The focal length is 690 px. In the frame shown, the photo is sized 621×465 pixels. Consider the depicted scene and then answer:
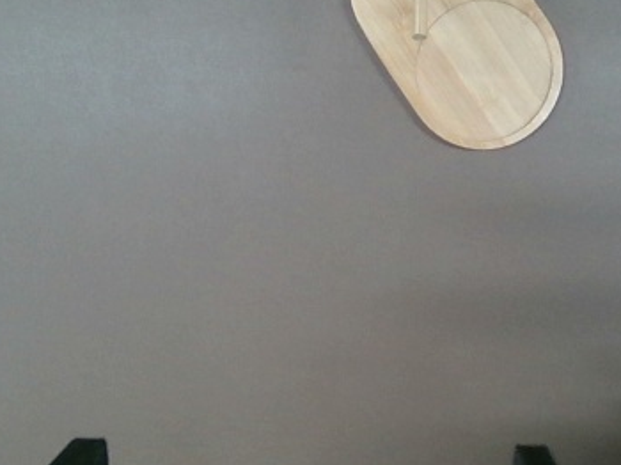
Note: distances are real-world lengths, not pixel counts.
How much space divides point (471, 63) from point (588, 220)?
0.179 m

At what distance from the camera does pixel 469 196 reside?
2.001ft

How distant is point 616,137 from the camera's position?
0.596 metres

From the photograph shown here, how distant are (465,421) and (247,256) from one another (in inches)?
10.10

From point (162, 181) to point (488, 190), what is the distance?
291 millimetres

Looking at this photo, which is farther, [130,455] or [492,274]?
[130,455]

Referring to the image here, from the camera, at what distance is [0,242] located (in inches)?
24.91

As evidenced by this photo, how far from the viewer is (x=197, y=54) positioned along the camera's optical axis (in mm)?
601

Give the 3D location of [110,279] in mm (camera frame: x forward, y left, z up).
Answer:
(634, 180, -42)

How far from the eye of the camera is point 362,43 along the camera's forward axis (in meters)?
0.594

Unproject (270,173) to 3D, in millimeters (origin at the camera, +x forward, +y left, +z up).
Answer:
(614, 35, 53)

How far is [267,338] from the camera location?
0.637 m

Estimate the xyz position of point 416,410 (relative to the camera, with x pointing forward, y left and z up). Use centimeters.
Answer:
(64.2, -9.9, -16.7)

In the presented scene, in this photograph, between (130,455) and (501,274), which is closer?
(501,274)

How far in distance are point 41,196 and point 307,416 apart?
313 mm

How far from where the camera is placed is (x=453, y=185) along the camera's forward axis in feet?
1.998

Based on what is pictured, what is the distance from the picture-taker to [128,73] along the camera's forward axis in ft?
1.986

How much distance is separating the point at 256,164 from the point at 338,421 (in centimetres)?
25.1

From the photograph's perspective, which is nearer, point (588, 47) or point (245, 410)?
point (588, 47)

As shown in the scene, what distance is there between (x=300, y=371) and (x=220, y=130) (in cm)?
23.1

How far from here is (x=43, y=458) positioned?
0.663m
